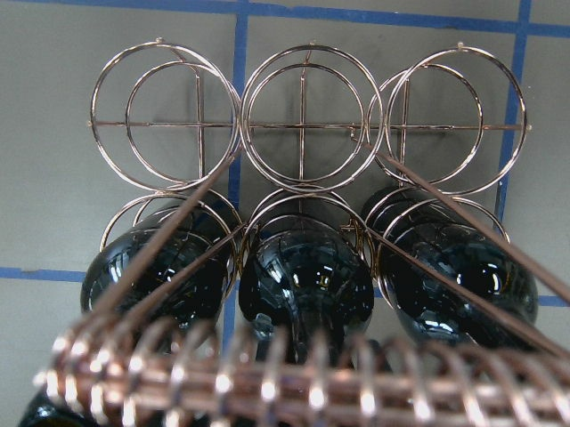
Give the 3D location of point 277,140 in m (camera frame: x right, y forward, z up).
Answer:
(-0.011, 0.356, 0.061)

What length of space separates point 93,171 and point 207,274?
20.5cm

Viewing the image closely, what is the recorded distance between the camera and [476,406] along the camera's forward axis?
105 mm

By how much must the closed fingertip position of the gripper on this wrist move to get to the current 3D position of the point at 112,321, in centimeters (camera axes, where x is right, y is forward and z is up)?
(-8.4, 0.9, 1.5)

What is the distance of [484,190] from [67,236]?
374 mm

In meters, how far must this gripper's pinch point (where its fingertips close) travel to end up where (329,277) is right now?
0.047

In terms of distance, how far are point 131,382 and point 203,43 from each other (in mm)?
295

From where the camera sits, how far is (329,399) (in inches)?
4.47

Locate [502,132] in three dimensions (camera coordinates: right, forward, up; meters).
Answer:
(0.186, 0.359, 0.068)

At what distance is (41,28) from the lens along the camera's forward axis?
33.8 centimetres

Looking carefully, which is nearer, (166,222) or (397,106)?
(166,222)

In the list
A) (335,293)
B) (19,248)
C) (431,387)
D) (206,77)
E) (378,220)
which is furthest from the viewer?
(19,248)

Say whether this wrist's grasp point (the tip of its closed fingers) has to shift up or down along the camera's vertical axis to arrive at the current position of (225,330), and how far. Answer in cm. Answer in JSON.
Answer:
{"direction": "down", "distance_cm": 5.2}

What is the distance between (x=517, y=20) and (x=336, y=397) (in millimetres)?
360

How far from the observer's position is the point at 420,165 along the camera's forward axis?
36.1cm

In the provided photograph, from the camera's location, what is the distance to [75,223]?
1.200 feet

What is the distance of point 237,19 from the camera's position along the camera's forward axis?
0.340 meters

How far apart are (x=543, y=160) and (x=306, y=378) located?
13.46 inches

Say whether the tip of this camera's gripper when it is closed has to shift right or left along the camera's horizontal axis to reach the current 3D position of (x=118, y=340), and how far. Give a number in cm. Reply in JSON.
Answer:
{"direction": "left", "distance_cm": 7.1}

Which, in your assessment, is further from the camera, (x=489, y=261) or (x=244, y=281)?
(x=244, y=281)

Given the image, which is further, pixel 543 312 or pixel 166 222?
pixel 543 312

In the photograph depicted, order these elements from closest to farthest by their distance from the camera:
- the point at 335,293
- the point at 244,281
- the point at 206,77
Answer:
the point at 335,293, the point at 244,281, the point at 206,77

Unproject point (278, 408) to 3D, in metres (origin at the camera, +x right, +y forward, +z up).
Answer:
(-0.003, 0.109, -0.053)

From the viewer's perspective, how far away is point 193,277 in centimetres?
20.6

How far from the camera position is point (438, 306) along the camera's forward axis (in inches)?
8.11

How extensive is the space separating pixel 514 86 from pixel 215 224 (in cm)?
27.4

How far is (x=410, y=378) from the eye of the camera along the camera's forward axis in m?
0.115
